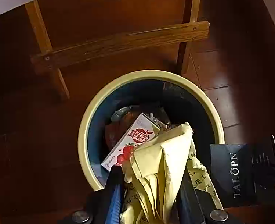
[request] Where along the depth axis is the spot at (x=92, y=53), counting from the camera? Give it in mm.
[reply] around 478 millimeters
[request] Find the distance between the crumpled yellow wrapper at (x=161, y=187) and the camera. Give it in mm.
[reply] around 94 millimeters
[request] Is the spot at (x=12, y=32) out past 1000 millimeters from the camera? Answer yes or no.
[reply] no
[request] Depth check: is the spot at (x=114, y=109) in front of the bin at (x=99, y=102) from the camera's point of view? Answer yes or no.
[reply] no
[request] What's the depth of the spot at (x=170, y=158) in this frame? Give it in mm.
[reply] around 96 millimeters
[request] How much distance separates the camera from the spot at (x=225, y=84)? Give it in mm.
[reply] around 687 millimeters
